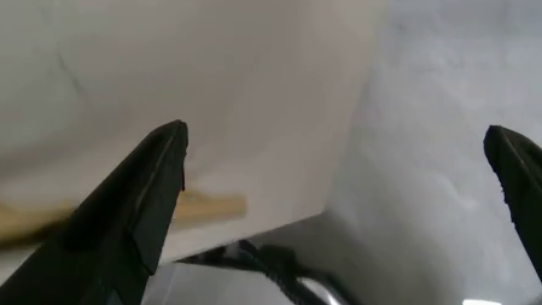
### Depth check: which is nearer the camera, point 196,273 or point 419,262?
Of point 419,262 and point 196,273, the one nearer the lens is point 196,273.

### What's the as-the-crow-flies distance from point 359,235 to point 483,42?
A straight line from point 359,235 to point 483,42 would be 0.431 m long.

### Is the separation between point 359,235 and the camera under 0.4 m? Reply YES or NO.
NO

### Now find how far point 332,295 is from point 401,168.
distance from point 401,168 to point 332,295 is roughly 0.317 m

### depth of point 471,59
Point 471,59 is at a depth of 0.696 m.

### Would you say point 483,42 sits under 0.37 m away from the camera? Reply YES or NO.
NO

